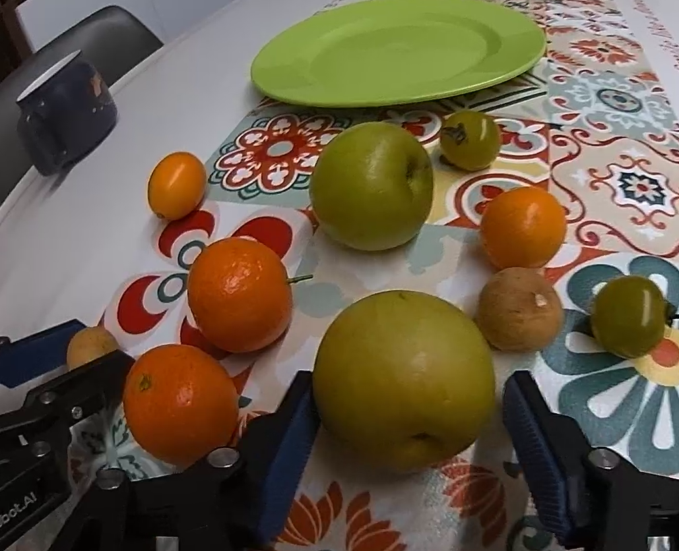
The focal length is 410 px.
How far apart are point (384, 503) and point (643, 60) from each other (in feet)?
1.184

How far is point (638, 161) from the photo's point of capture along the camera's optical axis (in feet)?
0.546

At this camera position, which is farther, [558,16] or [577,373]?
[558,16]

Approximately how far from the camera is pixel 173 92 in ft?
1.126

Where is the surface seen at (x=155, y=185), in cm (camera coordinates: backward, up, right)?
(-19.5, 4.6, -9.8)

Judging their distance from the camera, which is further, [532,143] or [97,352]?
[532,143]

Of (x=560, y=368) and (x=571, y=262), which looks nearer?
(x=560, y=368)

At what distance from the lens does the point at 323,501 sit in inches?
4.52

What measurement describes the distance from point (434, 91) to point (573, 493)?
0.656 ft

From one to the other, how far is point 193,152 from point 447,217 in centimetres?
18.0

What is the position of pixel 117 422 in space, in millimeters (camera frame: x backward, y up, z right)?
(-148, -62, -98)

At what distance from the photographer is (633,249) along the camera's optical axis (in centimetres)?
13.8

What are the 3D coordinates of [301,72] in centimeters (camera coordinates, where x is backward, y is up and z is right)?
(-27.3, 14.8, -3.3)

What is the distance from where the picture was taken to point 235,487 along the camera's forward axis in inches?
2.98

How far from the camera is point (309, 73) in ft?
0.893

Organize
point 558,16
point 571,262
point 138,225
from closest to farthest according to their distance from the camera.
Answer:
point 571,262 → point 138,225 → point 558,16

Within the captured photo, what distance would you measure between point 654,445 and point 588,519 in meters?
0.066

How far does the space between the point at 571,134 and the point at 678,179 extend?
6.5 centimetres

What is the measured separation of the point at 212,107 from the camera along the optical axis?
0.962ft

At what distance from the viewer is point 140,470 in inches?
5.25

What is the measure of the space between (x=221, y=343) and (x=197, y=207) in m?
0.107

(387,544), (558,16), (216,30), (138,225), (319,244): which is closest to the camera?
(387,544)

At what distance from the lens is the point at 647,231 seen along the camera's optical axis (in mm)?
141
